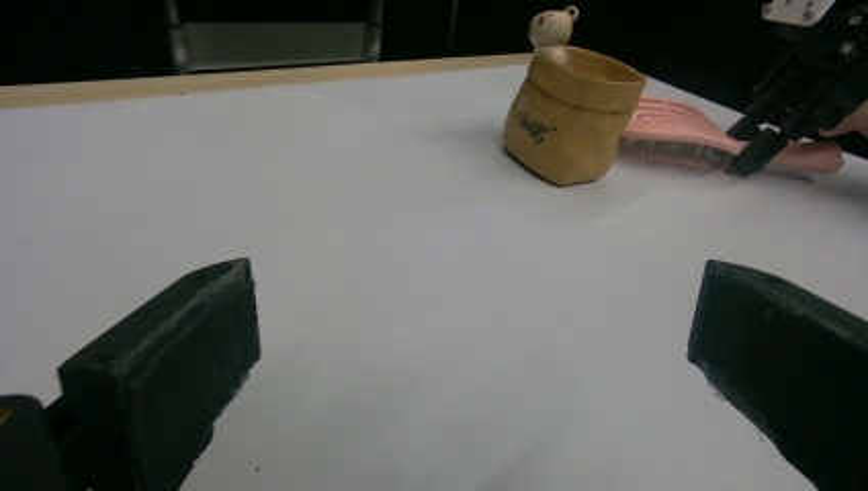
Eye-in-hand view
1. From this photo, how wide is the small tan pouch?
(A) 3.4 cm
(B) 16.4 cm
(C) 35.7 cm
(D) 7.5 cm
(D) 7.5 cm
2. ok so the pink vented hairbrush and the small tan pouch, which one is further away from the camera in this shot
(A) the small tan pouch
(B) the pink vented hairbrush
(B) the pink vented hairbrush
